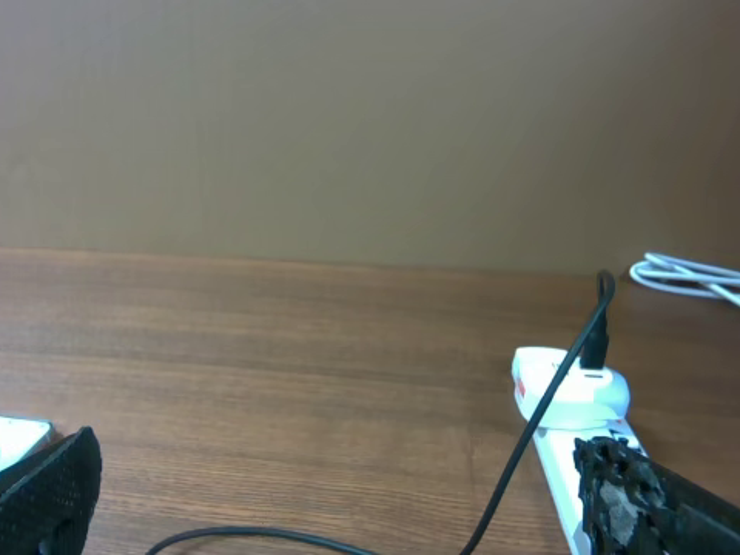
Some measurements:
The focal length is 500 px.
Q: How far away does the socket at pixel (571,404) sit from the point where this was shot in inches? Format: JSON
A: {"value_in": 13.3}
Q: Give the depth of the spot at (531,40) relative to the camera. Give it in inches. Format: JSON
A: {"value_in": 21.1}
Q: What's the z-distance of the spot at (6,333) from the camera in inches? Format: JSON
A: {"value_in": 18.2}
